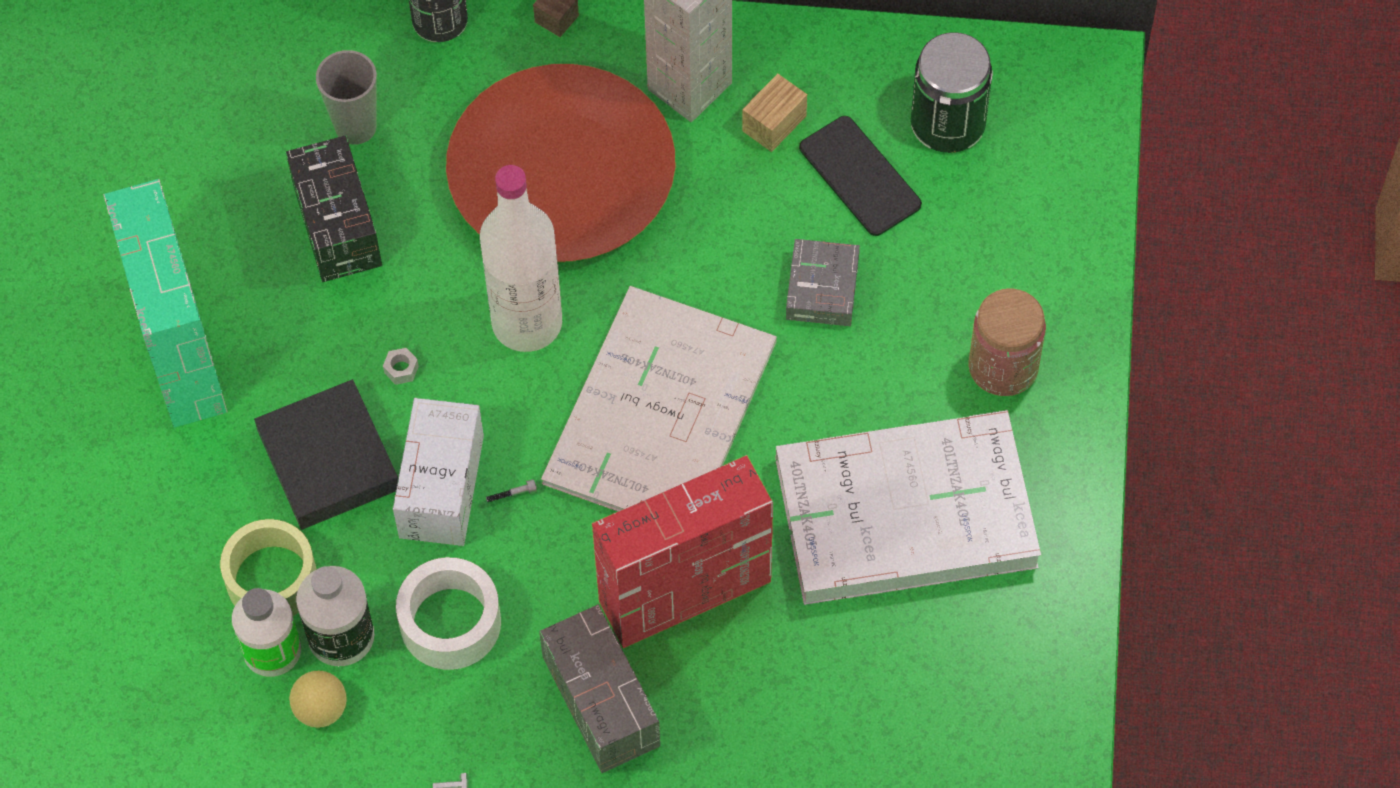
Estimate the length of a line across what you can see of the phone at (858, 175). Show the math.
Actual size: about 6.9 cm
Endpoints: (837, 194), (883, 156)
Size in the image = sqrt((883 - 837)^2 + (194 - 156)^2) = 60 px
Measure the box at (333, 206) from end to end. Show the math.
Actual size: about 14.6 cm
Endpoints: (315, 143), (353, 273)
Size in the image = sqrt((353 - 315)^2 + (273 - 143)^2) = 135 px
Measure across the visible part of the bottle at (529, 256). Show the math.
Actual size: about 7.5 cm
Endpoints: (483, 262), (555, 253)
Size in the image = sqrt((555 - 483)^2 + (262 - 253)^2) = 73 px
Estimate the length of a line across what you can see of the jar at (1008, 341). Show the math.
Actual size: about 7.2 cm
Endpoints: (972, 336), (1041, 347)
Size in the image = sqrt((1041 - 972)^2 + (347 - 336)^2) = 70 px
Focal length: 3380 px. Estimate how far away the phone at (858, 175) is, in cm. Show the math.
Depth = focal length * actual size / size in the image = 3380 * 6.9 / 60 = 388.7 cm
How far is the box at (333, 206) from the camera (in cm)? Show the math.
Depth = focal length * actual size / size in the image = 3380 * 14.6 / 135 = 365.5 cm
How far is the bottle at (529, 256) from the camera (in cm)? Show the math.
Depth = focal length * actual size / size in the image = 3380 * 7.5 / 73 = 347.3 cm
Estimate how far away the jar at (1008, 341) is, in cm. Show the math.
Depth = focal length * actual size / size in the image = 3380 * 7.2 / 70 = 347.7 cm
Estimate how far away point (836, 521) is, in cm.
347.9
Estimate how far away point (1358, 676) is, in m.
4.351
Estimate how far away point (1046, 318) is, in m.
3.622
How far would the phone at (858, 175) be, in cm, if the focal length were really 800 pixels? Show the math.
Depth = focal length * actual size / size in the image = 800 * 6.9 / 60 = 92.0 cm
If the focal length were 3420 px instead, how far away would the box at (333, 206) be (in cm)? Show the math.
Depth = focal length * actual size / size in the image = 3420 * 14.6 / 135 = 369.9 cm
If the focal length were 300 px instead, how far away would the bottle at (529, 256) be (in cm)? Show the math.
Depth = focal length * actual size / size in the image = 300 * 7.5 / 73 = 30.8 cm
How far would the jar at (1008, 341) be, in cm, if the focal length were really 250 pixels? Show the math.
Depth = focal length * actual size / size in the image = 250 * 7.2 / 70 = 25.7 cm
